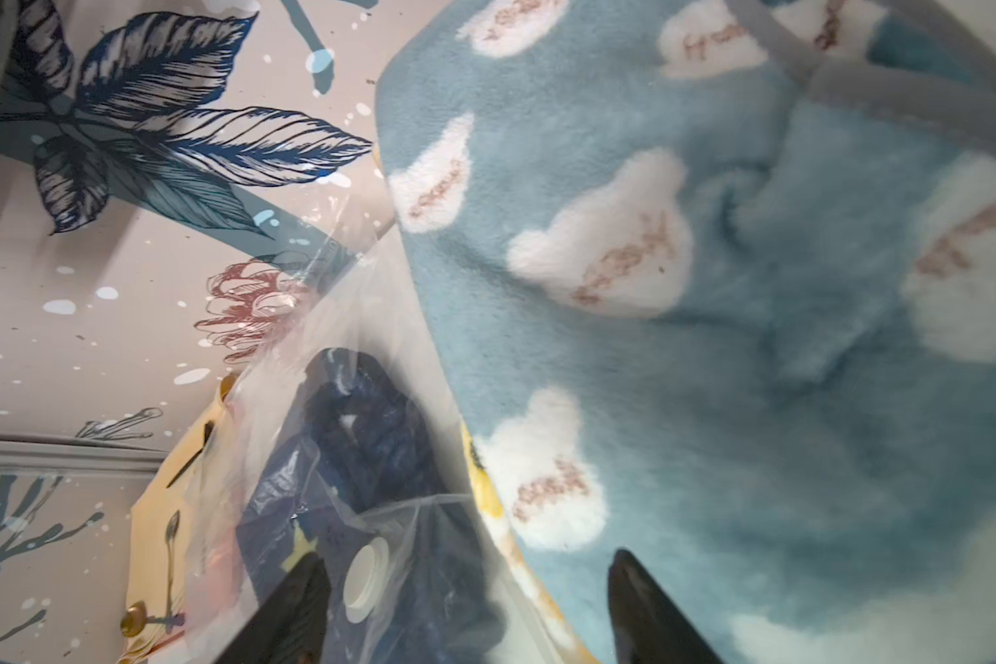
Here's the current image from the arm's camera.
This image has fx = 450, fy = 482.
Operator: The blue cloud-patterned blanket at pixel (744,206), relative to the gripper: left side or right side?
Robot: right
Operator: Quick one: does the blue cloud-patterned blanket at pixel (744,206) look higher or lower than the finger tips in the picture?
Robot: higher
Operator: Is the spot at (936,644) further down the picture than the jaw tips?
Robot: yes
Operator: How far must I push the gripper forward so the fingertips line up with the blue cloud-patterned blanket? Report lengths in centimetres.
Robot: about 7.7 cm
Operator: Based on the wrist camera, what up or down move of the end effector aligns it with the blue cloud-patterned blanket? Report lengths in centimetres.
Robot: 5.4 cm up
